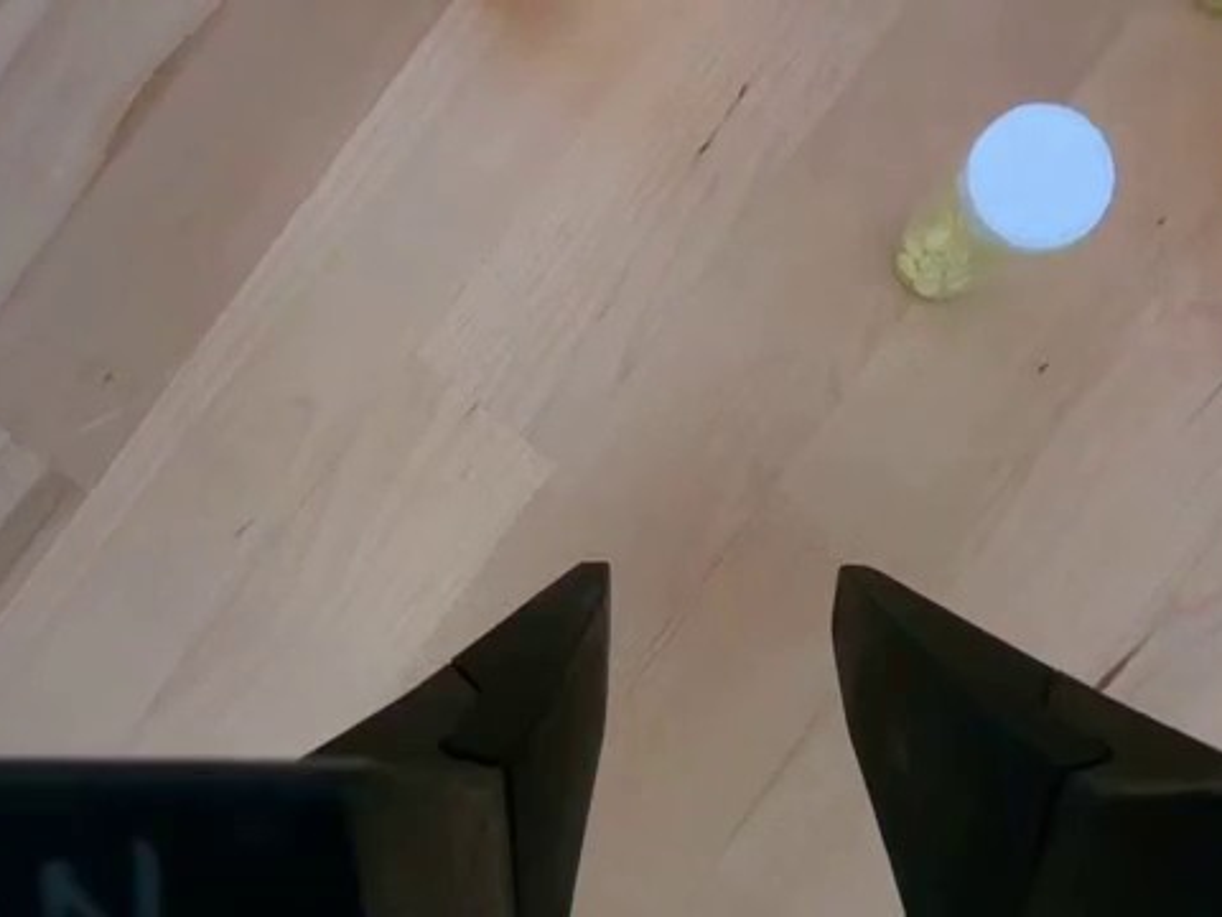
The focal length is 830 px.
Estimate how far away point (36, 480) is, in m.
0.216
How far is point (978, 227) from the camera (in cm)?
15.3
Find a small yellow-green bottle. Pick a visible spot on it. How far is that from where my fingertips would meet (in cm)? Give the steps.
Where the fingertips would meet: pixel (725, 611), depth ≈ 11.0 cm
Small yellow-green bottle: pixel (1024, 205), depth ≈ 14.8 cm
Forward = object depth − fingertip depth = 14.8 − 11.0 = 3.8 cm
Right of the fingertips ≈ 5.8 cm
Down from the fingertips ≈ -6.6 cm
Total distance = √(forward² + right² + down²) = √(3.8² + 5.8² + (-6.6)²) = 9.6 cm
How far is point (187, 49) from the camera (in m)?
0.212
